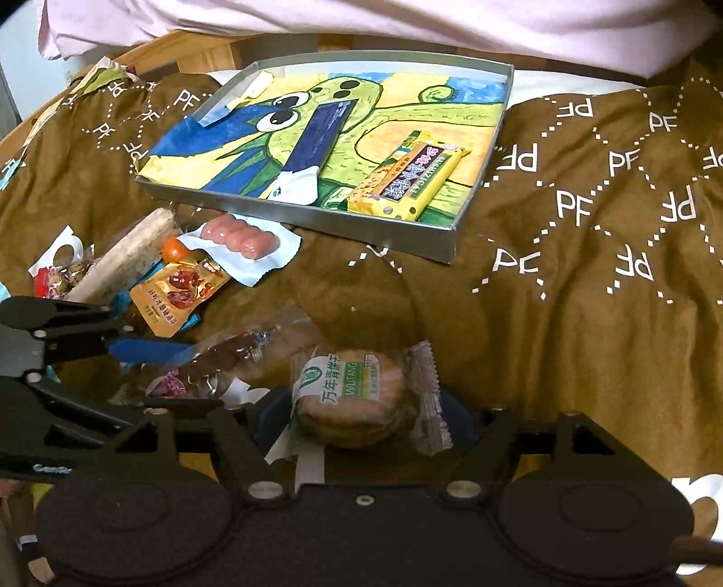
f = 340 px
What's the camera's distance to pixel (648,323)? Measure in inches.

5.5 in.

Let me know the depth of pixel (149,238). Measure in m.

0.232 m.

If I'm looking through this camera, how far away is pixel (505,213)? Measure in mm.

217 mm.

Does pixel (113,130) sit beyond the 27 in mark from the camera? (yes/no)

No.

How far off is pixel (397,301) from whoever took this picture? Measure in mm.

201 mm.

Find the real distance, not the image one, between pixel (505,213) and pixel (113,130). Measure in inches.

19.5 in.

